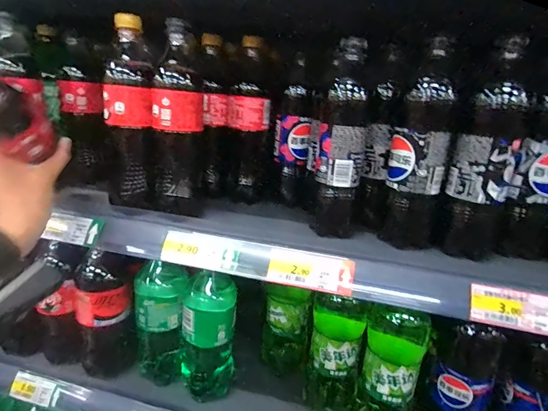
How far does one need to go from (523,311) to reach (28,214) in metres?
0.53

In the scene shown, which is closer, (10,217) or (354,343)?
(10,217)

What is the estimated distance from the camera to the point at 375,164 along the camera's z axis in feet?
1.53

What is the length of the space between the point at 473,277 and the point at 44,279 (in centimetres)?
45.1

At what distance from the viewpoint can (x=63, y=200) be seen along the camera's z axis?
1.704 feet

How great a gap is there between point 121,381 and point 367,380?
16.00 inches

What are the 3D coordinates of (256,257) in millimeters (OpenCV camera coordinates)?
(-20, 60, 411)

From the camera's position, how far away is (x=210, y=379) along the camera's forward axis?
0.58 metres

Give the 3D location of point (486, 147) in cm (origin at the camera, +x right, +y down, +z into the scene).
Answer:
(22.8, -6.1, 37.6)

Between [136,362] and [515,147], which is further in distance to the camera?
[136,362]

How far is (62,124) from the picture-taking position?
1.973ft

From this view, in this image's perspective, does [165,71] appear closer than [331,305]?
Yes

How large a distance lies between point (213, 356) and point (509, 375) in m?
0.43

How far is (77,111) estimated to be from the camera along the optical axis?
0.56 meters

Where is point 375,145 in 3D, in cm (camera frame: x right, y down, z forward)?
(13.3, -7.8, 45.9)

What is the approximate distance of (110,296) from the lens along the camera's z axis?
1.791ft

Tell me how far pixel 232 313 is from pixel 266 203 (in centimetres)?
17.5

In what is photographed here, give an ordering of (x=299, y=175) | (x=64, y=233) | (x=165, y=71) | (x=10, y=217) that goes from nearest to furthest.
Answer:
(x=10, y=217)
(x=165, y=71)
(x=64, y=233)
(x=299, y=175)

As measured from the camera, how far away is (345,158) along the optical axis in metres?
0.41

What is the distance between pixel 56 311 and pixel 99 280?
0.346 ft

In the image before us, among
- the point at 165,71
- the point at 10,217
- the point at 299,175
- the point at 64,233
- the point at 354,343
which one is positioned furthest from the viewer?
the point at 299,175

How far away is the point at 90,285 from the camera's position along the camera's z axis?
21.26 inches

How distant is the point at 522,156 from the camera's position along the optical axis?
0.40m
